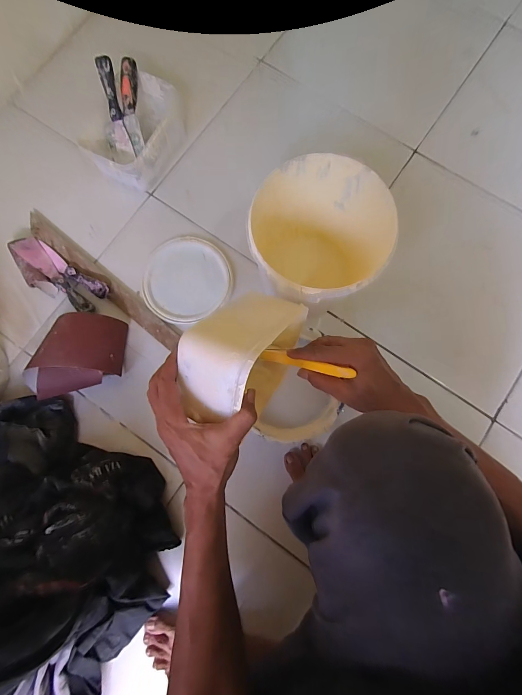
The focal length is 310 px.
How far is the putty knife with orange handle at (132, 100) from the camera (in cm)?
62.1
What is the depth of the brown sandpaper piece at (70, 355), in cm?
57.0
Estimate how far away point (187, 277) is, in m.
0.62
